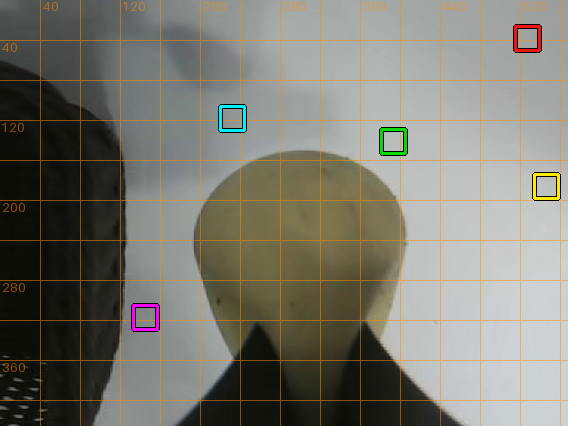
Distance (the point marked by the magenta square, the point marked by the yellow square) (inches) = 9.4
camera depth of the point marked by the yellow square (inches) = 12.5
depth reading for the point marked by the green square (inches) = 12.8
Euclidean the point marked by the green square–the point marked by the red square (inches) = 3.5
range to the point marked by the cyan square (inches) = 13.2
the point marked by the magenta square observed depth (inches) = 13.8
